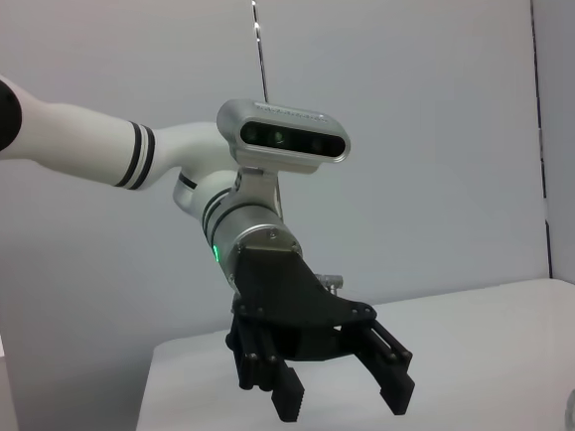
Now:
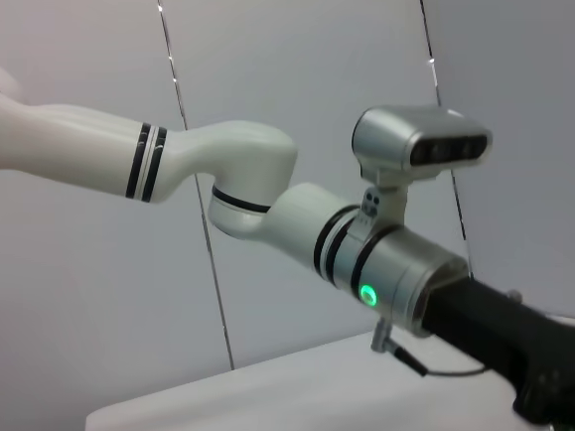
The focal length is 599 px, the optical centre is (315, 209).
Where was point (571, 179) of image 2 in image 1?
out of view
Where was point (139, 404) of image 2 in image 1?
[203, 341]
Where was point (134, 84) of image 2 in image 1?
[217, 30]
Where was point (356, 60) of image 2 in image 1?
[447, 10]
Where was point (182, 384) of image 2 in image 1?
hidden
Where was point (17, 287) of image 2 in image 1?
[100, 221]
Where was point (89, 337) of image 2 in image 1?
[163, 272]
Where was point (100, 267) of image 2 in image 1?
[176, 209]
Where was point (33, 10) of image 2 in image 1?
out of view
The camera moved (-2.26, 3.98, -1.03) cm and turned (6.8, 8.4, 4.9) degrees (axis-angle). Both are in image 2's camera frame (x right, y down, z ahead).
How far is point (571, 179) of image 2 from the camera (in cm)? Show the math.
In image 1: out of view, so can't triangulate
Depth by eye ≈ 72.9 cm
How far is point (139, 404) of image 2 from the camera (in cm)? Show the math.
In image 1: (203, 341)
Lens distortion: small
Corrected for the turn = (203, 341) rotated by (-6.8, -8.4, -4.9) degrees = (119, 439)
Parallax in y = 439 - 404 = 35 px
Pixels from centre = 439 - 209 = 230 px
Depth = (focal length * move down - pixels from centre * move ahead) / parallax = (599 * 3.98 - 230 * (-1.03)) / 35 = (2384.02 - (-236.9)) / 35 = 2620.92 / 35 = 74.9 cm
